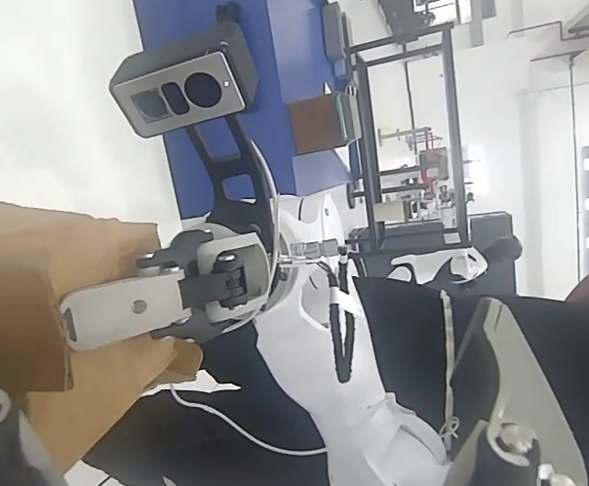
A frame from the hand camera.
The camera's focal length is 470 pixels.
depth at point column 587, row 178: 7.015 m
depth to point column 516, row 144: 7.156 m
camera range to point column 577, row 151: 7.064 m
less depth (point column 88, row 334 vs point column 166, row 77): Point column 88, row 334
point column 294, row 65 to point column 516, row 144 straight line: 7.174 m
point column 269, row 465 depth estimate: 0.685 m
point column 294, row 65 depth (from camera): 0.844 m
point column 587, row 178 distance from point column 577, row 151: 0.404 m
